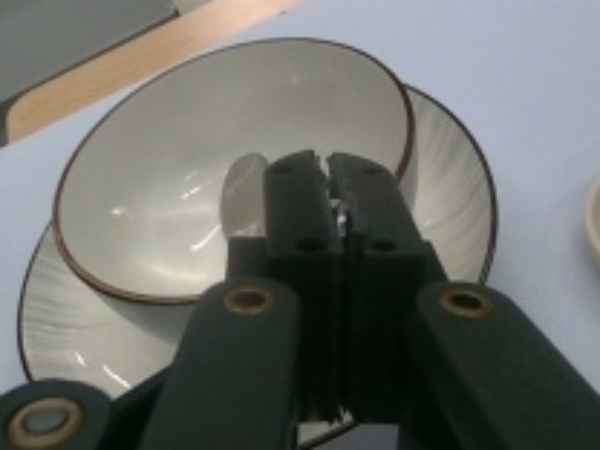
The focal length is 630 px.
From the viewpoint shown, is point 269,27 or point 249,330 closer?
point 249,330

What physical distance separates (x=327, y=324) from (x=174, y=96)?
0.534ft

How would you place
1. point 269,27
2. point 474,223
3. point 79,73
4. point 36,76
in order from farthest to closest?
point 36,76 → point 79,73 → point 269,27 → point 474,223

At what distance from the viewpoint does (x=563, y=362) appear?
68 millimetres

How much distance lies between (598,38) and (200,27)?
26.5 centimetres

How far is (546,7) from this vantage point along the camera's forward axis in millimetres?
318

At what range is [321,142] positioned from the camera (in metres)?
0.227

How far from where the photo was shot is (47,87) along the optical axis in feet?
1.501

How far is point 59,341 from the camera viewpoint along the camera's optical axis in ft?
0.770

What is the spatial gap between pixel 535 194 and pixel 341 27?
0.165m

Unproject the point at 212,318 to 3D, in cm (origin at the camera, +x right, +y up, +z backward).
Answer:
(-1.1, -1.1, -7.5)

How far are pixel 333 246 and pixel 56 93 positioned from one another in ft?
1.352

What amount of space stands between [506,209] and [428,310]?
0.177m

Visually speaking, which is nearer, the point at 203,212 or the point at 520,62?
the point at 203,212

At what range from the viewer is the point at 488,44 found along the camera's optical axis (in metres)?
0.311

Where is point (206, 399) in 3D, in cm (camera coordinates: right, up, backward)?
(-0.9, -1.7, -6.2)

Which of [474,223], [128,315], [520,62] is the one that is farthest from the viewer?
[520,62]

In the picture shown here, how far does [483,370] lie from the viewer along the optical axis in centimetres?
6.6

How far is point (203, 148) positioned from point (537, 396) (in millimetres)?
188

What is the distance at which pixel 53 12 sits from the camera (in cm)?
159.3

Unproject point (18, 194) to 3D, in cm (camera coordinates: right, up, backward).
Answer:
(-15.5, 1.7, -33.9)

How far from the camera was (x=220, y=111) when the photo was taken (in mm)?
233

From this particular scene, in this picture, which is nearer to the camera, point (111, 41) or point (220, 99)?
point (220, 99)
